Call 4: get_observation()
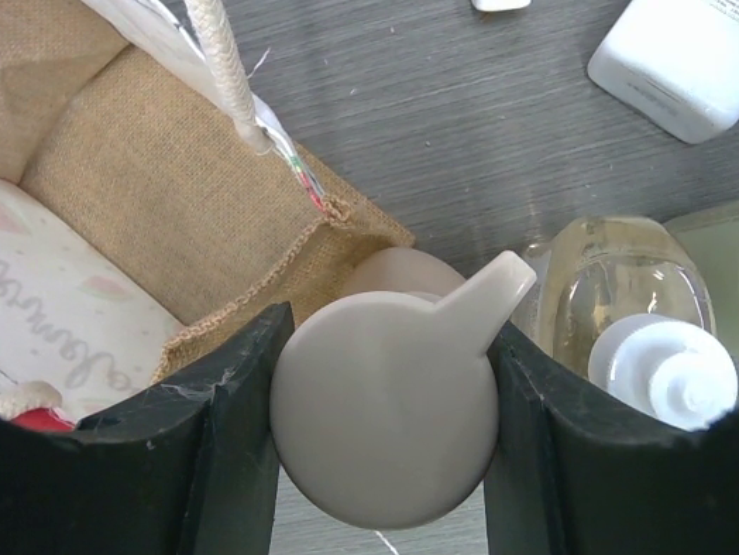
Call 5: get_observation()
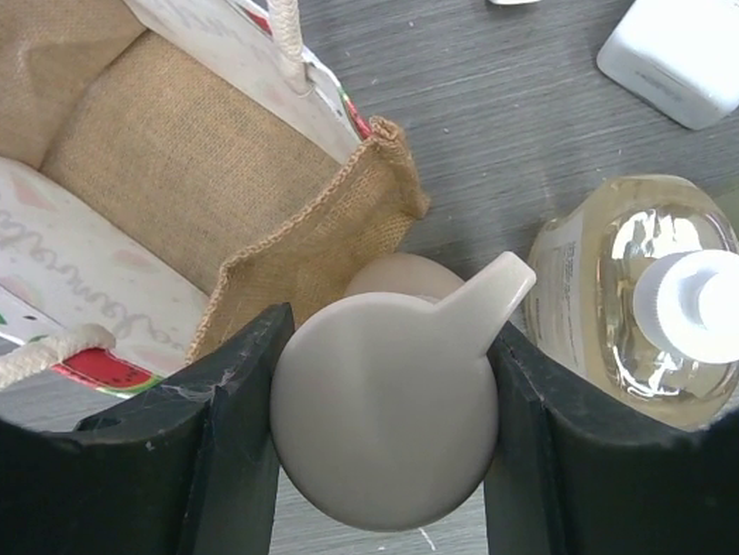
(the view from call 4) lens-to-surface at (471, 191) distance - 31.2 centimeters
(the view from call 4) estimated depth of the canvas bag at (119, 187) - 34.5 centimeters
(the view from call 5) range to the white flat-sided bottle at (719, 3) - 26.9 centimeters
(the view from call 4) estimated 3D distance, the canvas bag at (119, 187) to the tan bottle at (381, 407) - 29.3 centimeters
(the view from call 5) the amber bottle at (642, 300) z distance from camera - 15.5 centimeters
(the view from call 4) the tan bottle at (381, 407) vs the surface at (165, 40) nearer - the tan bottle at (381, 407)
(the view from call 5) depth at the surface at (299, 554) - 33.4 centimeters
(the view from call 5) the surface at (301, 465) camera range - 10.9 centimeters
